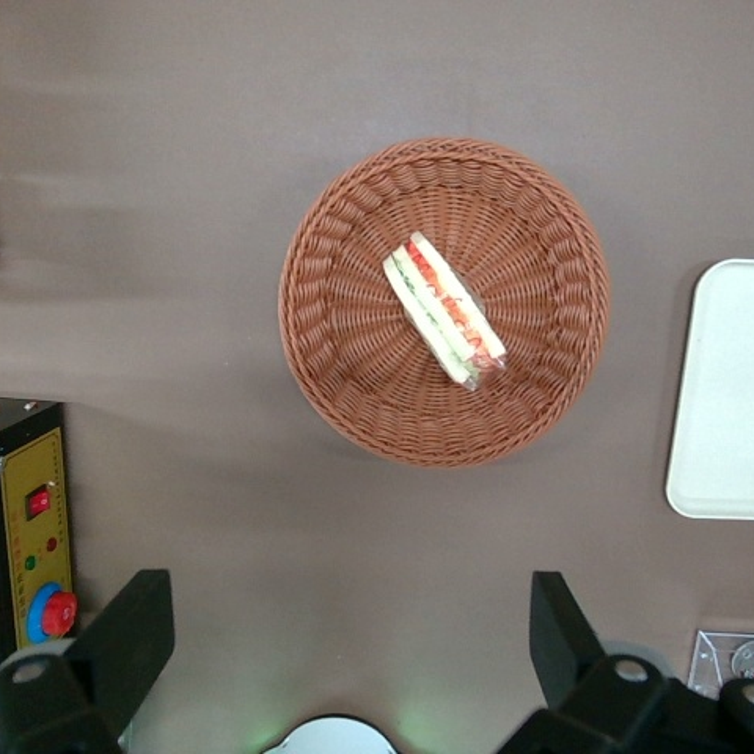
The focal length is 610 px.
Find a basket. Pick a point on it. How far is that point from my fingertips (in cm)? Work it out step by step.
Where the fingertips would meet: pixel (356, 580), depth ≈ 16.3 cm
Basket: pixel (497, 215), depth ≈ 56.2 cm
Ahead = object depth - fingertip depth = 56.2 - 16.3 = 39.9 cm
Right of the fingertips ≈ 10.0 cm
Down from the fingertips ≈ -20.9 cm
Straight-line distance = √(ahead² + right² + down²) = √(39.9² + 10.0² + (-20.9)²) = 46.1 cm
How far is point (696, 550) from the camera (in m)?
0.652
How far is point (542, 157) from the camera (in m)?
0.562
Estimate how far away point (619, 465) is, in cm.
63.1
